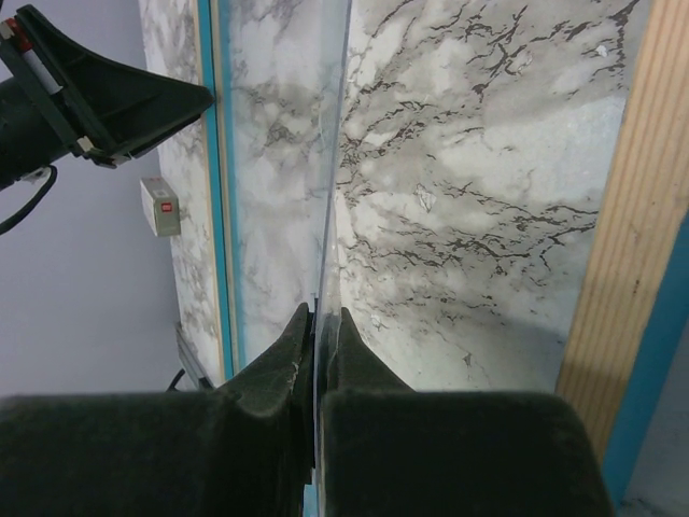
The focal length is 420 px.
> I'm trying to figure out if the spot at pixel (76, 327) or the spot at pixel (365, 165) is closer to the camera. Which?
The spot at pixel (365, 165).
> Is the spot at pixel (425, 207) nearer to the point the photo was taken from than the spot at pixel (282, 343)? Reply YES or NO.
NO.
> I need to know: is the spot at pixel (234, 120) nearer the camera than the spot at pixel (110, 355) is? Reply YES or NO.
YES.
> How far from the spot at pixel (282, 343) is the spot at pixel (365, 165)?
Roughly 10.7 cm.
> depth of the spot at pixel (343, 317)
Roughly 12.8 cm.
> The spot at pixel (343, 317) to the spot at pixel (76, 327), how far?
Roughly 73.0 cm.
